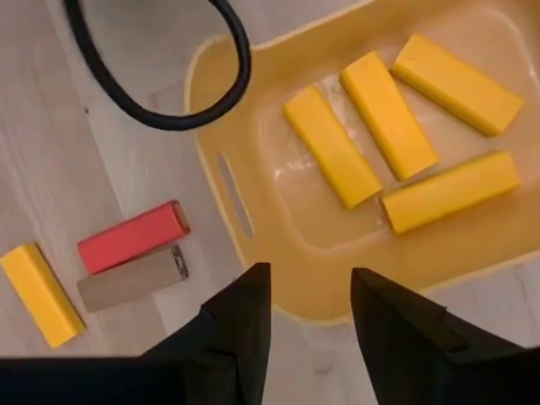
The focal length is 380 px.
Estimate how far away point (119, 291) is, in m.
0.267
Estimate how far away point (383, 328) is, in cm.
8.4
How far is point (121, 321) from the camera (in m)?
0.275
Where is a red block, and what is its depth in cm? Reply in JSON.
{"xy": [154, 228], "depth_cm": 25.3}
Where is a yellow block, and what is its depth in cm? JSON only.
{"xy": [24, 264], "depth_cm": 26.8}
